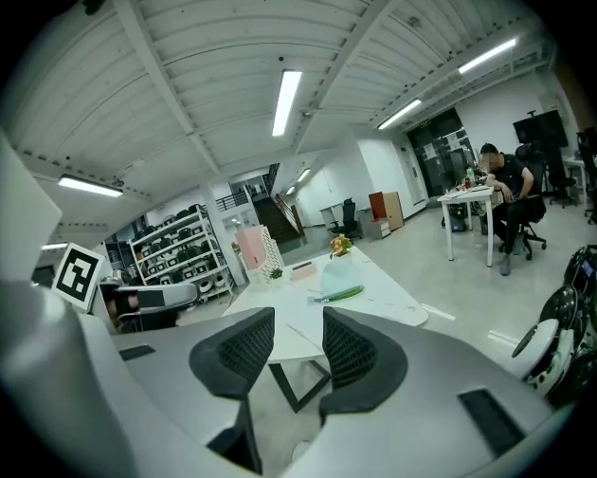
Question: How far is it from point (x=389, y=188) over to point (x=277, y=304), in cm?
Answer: around 384.5 centimeters

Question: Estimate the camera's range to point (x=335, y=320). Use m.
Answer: around 0.084 meters

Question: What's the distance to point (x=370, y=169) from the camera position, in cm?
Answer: around 297.6 centimeters

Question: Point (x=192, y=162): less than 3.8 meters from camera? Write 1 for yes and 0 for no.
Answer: 1

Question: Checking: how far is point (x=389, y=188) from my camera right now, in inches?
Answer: around 123.0 inches

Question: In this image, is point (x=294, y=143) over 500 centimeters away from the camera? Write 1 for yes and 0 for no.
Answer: 0

